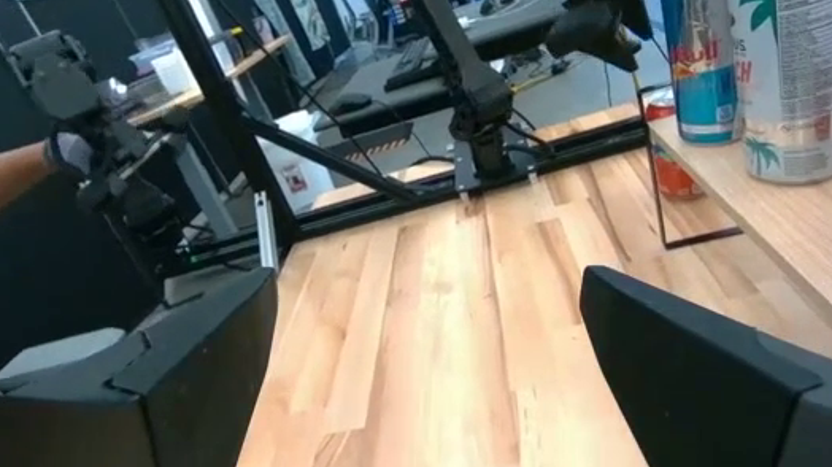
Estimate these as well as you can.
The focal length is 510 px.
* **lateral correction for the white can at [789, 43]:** right
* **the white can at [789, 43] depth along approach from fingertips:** 21 cm
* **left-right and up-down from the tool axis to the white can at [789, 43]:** 22 cm to the right, 4 cm up
